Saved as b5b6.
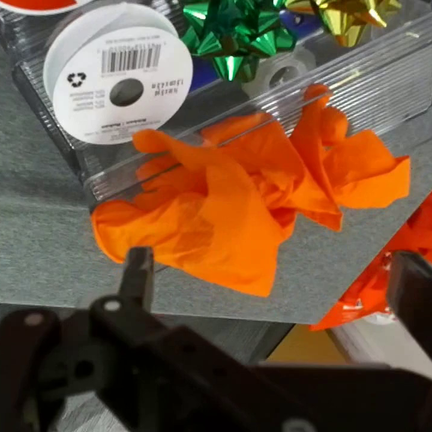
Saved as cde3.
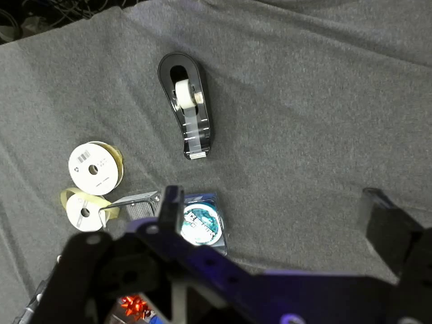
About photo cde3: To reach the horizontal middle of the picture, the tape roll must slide right.
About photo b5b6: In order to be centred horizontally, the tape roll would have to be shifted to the right.
